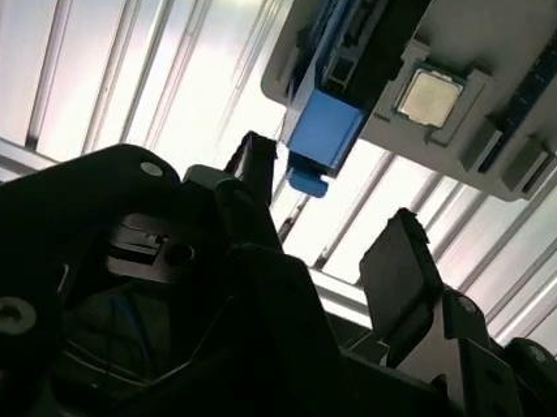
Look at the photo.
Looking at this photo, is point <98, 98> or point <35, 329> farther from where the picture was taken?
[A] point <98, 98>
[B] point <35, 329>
A
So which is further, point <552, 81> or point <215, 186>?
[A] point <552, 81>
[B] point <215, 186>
A
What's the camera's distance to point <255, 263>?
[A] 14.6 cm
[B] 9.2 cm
B
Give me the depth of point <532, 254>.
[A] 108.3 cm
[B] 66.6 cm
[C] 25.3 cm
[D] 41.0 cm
D
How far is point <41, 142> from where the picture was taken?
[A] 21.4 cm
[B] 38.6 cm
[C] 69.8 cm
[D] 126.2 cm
B
